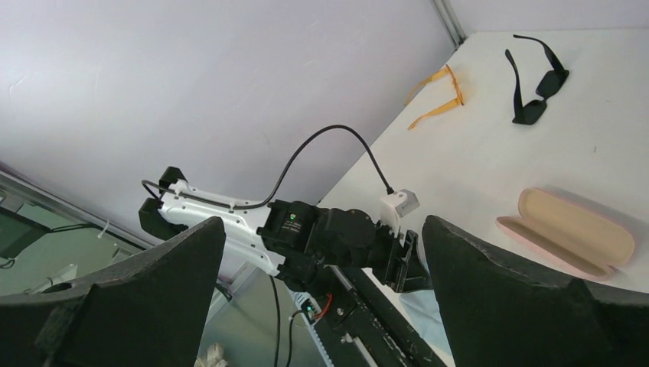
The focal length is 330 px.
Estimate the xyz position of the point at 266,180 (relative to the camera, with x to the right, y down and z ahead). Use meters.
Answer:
(-0.169, -0.009, 0.916)

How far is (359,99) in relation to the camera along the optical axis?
941mm

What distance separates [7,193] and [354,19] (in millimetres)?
863

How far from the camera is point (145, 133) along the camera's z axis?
0.745m

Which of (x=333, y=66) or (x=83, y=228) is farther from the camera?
(x=333, y=66)

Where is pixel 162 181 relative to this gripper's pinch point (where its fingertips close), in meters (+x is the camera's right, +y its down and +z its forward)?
(-0.269, -0.021, 0.388)

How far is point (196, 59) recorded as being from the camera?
734 millimetres

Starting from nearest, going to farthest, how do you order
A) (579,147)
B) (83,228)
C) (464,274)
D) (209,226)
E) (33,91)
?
(464,274), (209,226), (579,147), (33,91), (83,228)

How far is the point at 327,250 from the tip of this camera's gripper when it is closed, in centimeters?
34.3

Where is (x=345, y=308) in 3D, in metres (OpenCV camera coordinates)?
(0.036, 0.252, 0.663)

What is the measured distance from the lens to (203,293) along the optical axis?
4.74 inches

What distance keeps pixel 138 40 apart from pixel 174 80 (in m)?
0.100

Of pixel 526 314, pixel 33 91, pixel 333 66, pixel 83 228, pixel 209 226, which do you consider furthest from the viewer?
pixel 333 66

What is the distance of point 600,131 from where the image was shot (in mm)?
548

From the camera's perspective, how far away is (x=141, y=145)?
75.1 cm

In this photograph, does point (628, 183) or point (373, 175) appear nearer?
point (628, 183)

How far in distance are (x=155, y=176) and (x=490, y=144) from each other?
76.3cm

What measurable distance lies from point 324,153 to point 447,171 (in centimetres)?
37.4

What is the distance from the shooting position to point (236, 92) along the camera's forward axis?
0.797 m

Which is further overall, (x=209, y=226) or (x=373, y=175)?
(x=373, y=175)

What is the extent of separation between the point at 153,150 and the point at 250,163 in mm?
232

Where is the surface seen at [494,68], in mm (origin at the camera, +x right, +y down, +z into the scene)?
(405, -282, 796)

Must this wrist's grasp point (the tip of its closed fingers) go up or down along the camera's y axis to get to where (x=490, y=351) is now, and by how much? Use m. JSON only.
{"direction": "down", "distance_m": 0.029}

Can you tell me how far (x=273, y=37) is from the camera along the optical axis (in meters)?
0.785

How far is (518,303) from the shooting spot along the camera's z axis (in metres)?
0.076

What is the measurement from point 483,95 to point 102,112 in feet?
2.796

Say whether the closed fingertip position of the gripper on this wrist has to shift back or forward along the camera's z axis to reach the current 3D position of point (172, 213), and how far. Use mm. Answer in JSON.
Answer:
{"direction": "forward", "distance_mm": 374}
